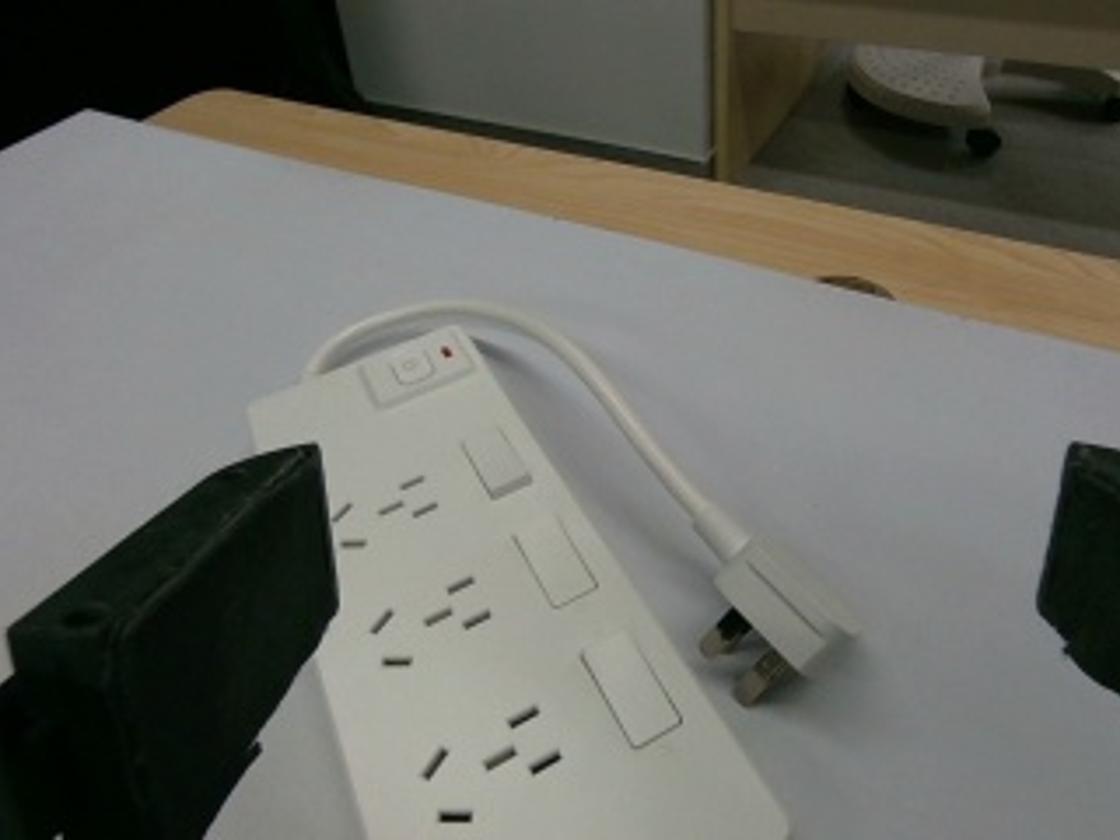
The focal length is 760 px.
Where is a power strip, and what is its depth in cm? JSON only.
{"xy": [530, 726], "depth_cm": 18.6}
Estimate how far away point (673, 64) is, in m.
1.422
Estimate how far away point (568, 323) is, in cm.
33.2
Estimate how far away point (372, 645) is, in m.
0.205
